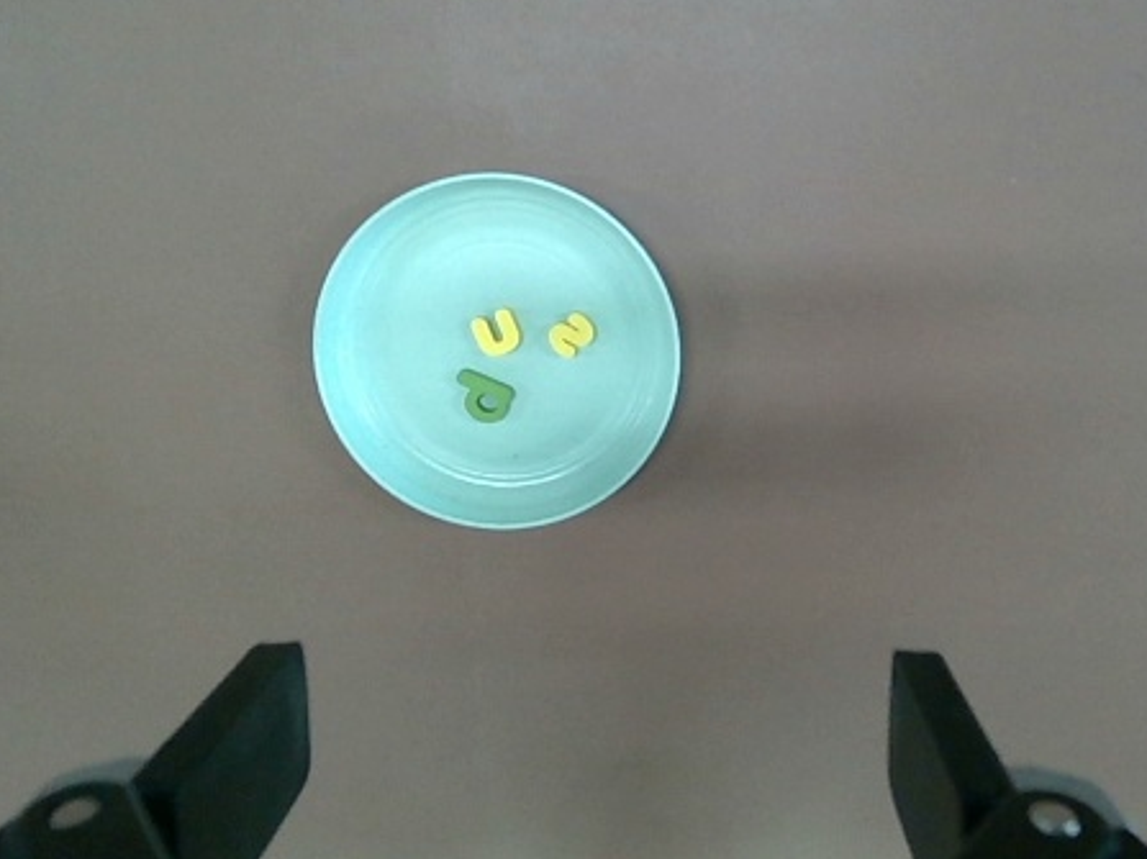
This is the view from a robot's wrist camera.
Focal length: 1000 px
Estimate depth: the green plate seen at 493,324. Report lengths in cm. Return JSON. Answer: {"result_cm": 55.1}
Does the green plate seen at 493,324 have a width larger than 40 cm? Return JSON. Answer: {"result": false}
